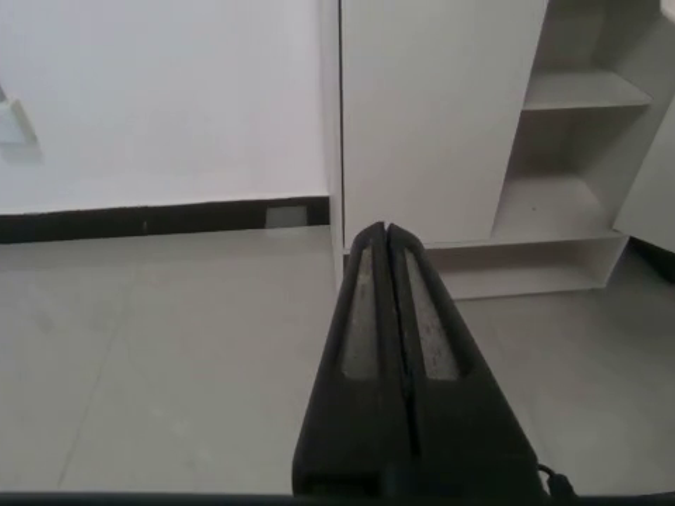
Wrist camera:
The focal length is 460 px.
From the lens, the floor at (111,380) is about 810 millimeters away.
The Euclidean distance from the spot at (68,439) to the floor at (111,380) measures 113 millimeters.
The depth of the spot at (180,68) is 871 millimeters.
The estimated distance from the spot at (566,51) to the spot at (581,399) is 677 millimeters.
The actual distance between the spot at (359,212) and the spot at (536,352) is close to 436 millimeters.
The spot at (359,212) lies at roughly 759 millimeters from the camera.
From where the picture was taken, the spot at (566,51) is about 903 millimeters away.
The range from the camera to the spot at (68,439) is 732 millimeters.
